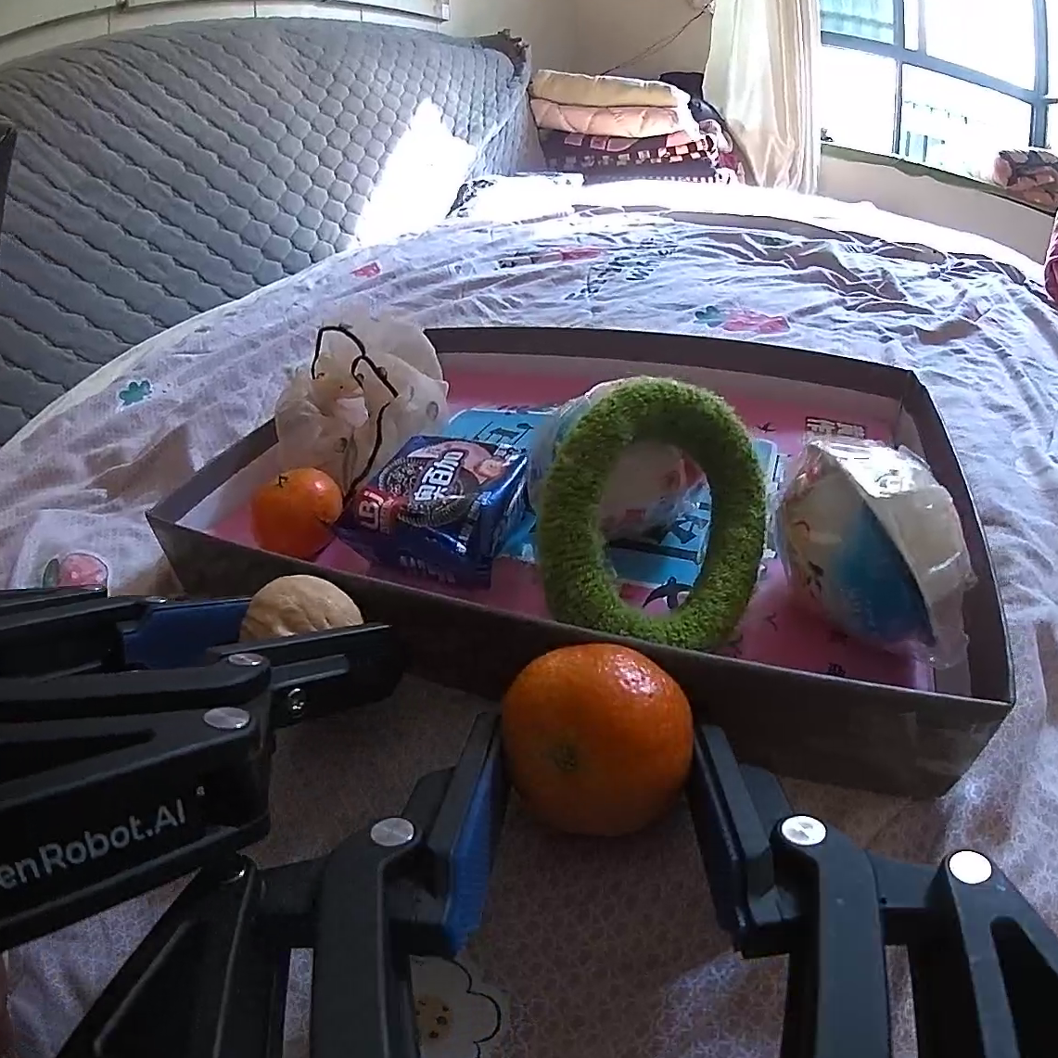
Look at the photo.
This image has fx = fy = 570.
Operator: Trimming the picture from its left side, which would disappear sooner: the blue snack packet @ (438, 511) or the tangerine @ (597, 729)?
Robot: the blue snack packet
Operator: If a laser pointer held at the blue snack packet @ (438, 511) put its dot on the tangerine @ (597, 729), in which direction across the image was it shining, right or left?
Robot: right
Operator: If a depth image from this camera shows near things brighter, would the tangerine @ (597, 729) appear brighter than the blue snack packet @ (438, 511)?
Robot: yes
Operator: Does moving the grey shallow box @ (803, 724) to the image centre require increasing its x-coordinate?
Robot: no
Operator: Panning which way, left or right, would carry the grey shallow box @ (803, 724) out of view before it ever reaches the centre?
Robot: left
